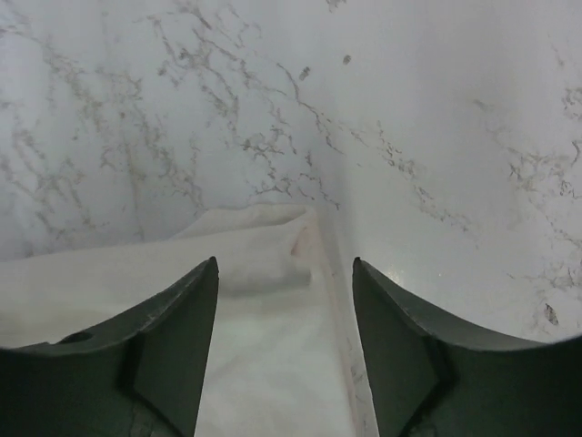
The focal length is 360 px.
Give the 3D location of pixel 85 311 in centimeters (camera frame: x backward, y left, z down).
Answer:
(-22.4, 12.9, 5.9)

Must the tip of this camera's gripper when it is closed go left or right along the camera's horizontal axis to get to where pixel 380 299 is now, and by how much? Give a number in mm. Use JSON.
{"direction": "right", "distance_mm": 29}

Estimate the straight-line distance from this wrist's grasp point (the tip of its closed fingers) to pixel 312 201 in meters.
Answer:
0.078

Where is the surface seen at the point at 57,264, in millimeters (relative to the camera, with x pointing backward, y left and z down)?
(-222, 146, 29)

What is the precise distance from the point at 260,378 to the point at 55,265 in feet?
0.481

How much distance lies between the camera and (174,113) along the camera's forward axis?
9.01 inches

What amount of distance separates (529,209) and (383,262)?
0.294 feet

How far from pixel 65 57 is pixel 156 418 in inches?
9.88

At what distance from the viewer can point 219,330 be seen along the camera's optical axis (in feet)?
0.703

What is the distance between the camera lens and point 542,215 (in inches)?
8.03

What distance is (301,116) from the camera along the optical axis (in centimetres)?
22.0

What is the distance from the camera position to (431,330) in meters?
0.078

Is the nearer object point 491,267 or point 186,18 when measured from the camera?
point 491,267

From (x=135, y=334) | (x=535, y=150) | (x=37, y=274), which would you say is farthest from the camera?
(x=37, y=274)

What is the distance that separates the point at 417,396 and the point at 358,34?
0.206m

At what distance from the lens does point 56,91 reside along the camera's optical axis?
0.782ft

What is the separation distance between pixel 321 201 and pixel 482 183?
95 mm

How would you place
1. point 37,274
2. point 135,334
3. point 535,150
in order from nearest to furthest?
1. point 135,334
2. point 535,150
3. point 37,274

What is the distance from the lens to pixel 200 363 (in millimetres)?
119

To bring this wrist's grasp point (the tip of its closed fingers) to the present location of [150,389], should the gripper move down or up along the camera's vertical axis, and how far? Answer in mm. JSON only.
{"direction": "down", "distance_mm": 17}

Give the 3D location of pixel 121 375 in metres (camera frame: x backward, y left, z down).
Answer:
(-0.064, 0.031, 0.029)

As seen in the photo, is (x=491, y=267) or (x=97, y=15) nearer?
(x=491, y=267)

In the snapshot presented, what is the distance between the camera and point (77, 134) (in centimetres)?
23.7

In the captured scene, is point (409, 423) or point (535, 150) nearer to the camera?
point (409, 423)

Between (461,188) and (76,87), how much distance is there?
0.840ft

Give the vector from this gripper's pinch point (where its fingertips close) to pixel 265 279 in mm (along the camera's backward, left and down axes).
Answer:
(-63, 12, 15)

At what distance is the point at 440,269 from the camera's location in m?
0.211
